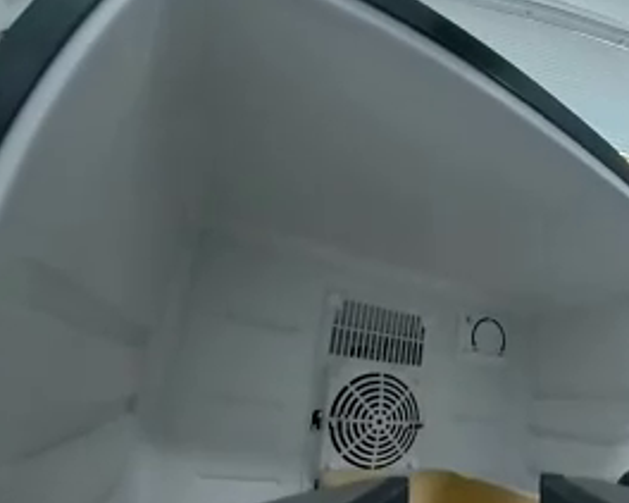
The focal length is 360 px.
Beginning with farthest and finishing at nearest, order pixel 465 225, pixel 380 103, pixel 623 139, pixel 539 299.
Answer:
pixel 623 139, pixel 539 299, pixel 465 225, pixel 380 103

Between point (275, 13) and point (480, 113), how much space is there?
0.295 ft

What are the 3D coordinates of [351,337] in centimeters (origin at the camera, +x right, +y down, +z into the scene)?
(2.9, 7.2, 30.4)

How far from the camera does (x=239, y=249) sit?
0.304 meters

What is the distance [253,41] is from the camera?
0.139 m

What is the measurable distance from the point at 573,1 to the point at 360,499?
164.0 cm

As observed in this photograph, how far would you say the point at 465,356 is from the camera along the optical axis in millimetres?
323

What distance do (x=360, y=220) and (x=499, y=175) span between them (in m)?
0.103

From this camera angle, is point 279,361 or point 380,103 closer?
point 380,103

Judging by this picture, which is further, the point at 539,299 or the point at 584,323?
the point at 539,299

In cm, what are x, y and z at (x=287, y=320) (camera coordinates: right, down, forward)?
(-2.3, 5.4, 29.6)

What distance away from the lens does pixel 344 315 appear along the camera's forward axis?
30.8cm

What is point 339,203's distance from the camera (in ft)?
0.764

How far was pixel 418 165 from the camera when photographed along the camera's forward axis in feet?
0.596

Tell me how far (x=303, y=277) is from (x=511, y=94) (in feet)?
0.709

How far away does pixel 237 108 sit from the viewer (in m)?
0.169

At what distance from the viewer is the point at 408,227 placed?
24.4 centimetres

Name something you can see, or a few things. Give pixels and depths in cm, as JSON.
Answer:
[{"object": "round fan grille", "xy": [375, 418], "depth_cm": 27.5}]
